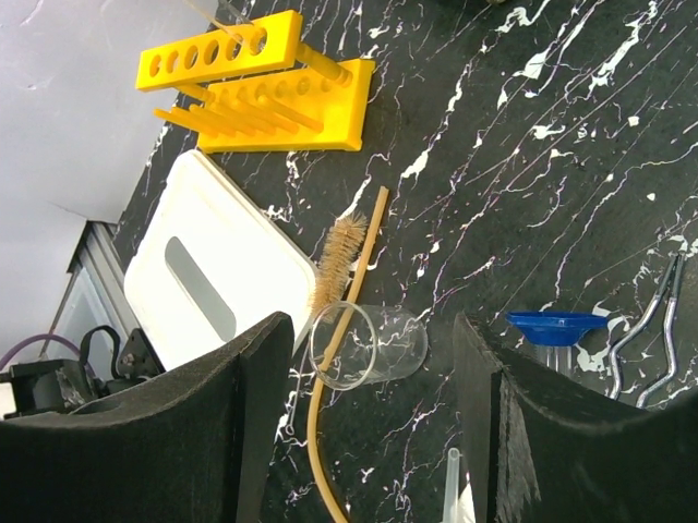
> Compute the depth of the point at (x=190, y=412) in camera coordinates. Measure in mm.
Roughly 76 mm from the viewpoint.
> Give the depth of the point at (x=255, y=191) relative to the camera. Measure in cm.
That's 50.0 cm.
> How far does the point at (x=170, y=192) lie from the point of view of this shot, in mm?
Maybe 580 mm.
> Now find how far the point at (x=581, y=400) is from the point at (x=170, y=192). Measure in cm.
Around 57.4 cm, point to point.
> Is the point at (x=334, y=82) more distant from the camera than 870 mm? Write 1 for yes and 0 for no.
0
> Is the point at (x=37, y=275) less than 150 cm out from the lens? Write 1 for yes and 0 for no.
1
